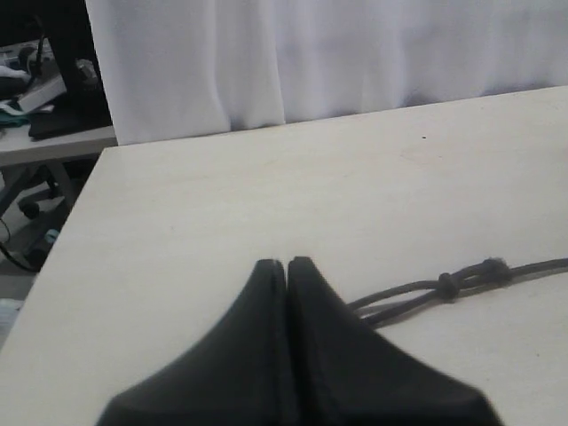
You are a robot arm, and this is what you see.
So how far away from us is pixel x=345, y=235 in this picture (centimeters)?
Roughly 44.2 centimeters.
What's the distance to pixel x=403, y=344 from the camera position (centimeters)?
It's about 32.9 centimeters away.
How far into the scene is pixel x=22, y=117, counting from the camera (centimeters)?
I'd estimate 77.7 centimeters.
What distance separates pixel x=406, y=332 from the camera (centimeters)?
About 33.8 centimeters from the camera.
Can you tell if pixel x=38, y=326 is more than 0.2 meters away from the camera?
Yes.
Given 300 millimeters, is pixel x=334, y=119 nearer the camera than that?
No.
